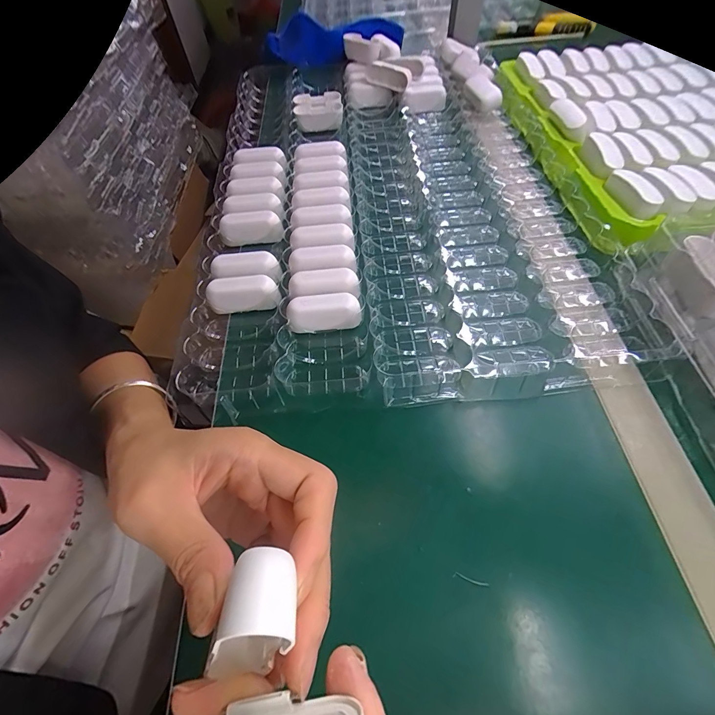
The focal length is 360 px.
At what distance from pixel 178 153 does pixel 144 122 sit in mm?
141

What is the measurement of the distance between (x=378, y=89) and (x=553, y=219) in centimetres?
33.3

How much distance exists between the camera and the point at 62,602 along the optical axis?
0.769ft

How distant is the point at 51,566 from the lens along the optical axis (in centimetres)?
20.3

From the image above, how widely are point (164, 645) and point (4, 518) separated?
18.0 centimetres

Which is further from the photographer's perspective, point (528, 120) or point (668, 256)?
point (528, 120)

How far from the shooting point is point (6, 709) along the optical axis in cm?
16.5

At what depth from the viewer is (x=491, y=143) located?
462mm

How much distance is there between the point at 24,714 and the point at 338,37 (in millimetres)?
783

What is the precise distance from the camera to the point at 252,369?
0.298 m

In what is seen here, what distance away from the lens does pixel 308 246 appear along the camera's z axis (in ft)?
1.115

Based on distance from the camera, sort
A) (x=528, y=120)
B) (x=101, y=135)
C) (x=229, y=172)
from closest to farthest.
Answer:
(x=229, y=172) → (x=528, y=120) → (x=101, y=135)

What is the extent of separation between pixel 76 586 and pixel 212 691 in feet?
0.645

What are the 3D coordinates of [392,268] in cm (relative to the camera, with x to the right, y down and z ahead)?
(3.5, -8.8, 35.5)

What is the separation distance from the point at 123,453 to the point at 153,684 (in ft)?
0.752

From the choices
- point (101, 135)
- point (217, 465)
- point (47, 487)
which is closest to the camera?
point (217, 465)

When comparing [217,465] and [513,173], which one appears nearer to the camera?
[217,465]

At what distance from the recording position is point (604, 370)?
0.914ft

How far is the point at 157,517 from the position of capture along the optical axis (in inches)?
5.68

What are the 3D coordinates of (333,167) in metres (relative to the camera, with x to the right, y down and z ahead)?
(-0.028, -0.219, 0.411)

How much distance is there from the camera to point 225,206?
38.2 centimetres

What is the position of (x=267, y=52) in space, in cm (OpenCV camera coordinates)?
(-14.9, -50.5, 59.1)
